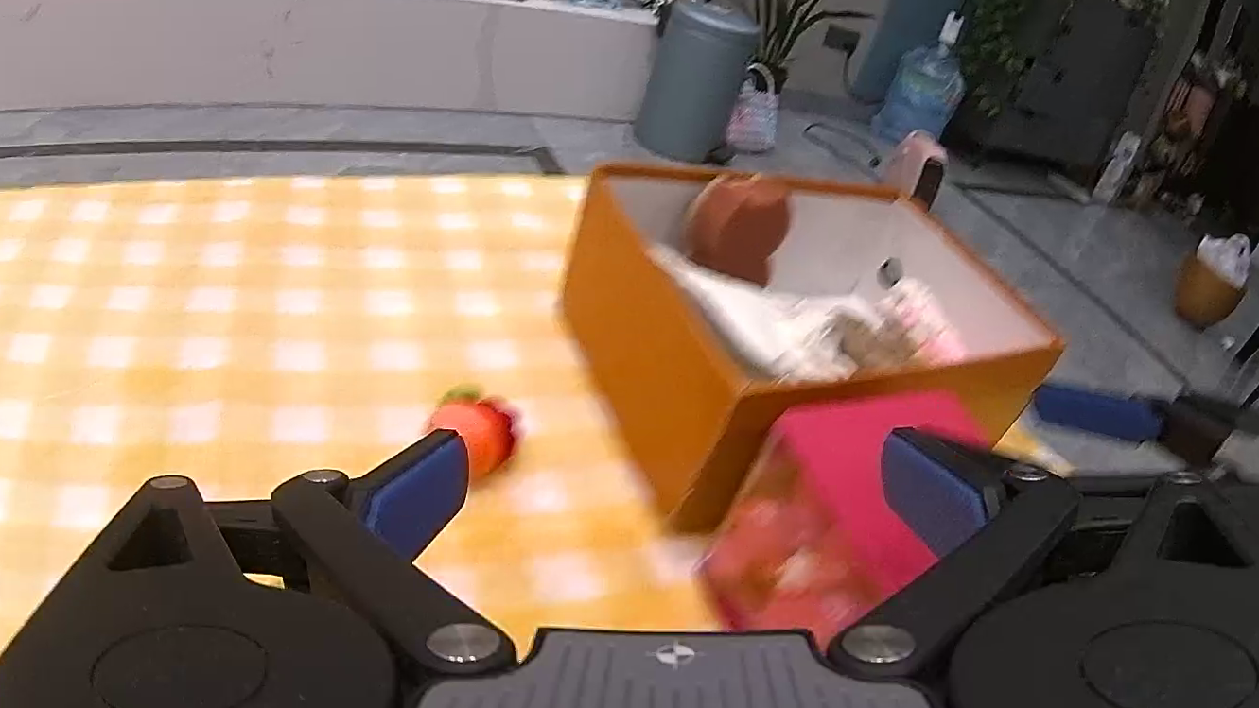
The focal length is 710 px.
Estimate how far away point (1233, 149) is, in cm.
422.2
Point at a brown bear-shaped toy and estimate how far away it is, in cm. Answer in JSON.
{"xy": [738, 225], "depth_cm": 47.4}
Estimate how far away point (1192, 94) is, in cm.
377.2
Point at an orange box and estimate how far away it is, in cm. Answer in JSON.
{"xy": [672, 386], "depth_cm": 36.2}
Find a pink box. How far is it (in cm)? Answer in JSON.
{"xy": [823, 509], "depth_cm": 26.5}
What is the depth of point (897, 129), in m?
2.534
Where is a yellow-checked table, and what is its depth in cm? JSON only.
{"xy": [151, 319], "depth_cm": 35.4}
